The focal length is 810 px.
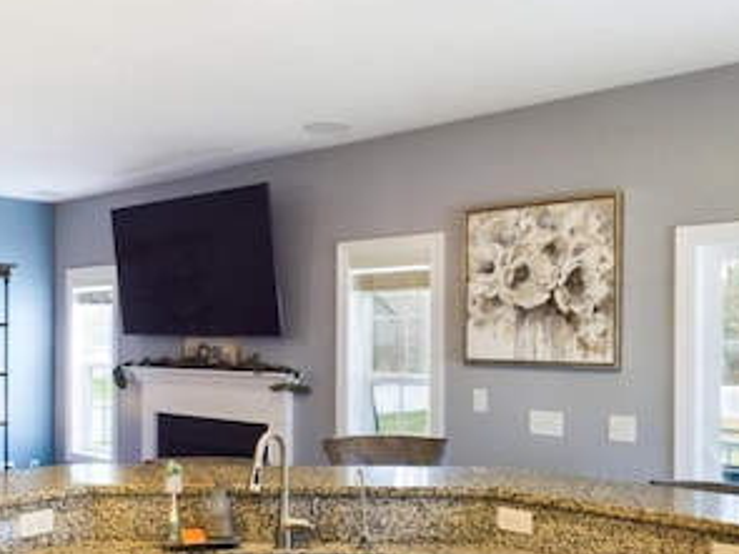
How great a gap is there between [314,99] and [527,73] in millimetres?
976

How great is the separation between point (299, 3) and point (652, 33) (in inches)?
53.3

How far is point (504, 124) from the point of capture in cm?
434

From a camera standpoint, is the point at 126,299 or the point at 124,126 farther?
the point at 126,299

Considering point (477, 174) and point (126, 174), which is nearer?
point (477, 174)

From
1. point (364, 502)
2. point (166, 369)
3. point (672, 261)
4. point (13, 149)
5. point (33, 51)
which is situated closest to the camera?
point (364, 502)

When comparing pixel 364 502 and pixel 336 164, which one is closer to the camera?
pixel 364 502

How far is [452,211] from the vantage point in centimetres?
449

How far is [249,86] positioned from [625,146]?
174 cm

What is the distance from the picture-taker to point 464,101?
4142 mm

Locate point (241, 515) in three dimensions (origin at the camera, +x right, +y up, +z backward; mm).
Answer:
(-411, -764, -2516)

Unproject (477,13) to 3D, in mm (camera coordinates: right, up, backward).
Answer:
(358, 913, -3031)

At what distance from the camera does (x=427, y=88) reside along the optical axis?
154 inches

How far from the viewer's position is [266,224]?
16.5 feet

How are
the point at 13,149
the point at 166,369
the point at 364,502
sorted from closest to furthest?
the point at 364,502, the point at 13,149, the point at 166,369

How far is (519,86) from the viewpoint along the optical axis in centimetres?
393

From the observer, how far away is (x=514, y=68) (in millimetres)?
3671

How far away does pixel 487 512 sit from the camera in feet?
8.65

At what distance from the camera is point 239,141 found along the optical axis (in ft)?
15.8

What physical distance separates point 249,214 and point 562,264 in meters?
1.97

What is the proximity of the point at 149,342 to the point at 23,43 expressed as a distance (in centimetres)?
324

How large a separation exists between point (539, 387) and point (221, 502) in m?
2.16

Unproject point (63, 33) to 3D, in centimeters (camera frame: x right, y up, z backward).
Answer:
(-117, 92, -305)
